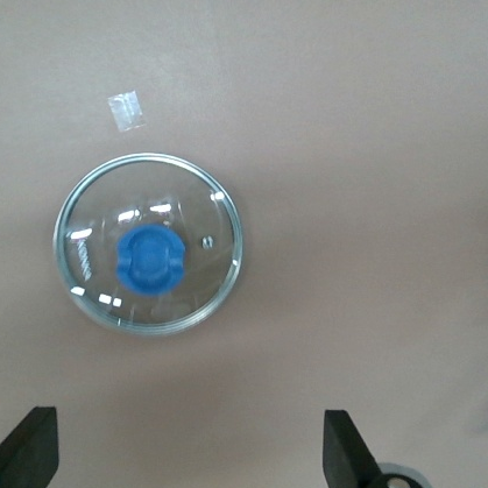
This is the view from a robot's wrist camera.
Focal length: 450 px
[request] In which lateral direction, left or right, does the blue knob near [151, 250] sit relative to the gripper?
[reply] left
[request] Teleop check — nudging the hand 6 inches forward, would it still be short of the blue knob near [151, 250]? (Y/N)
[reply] Y
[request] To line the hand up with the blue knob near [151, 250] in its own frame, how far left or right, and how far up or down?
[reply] left: 1.9 inches, then up: 1.6 inches
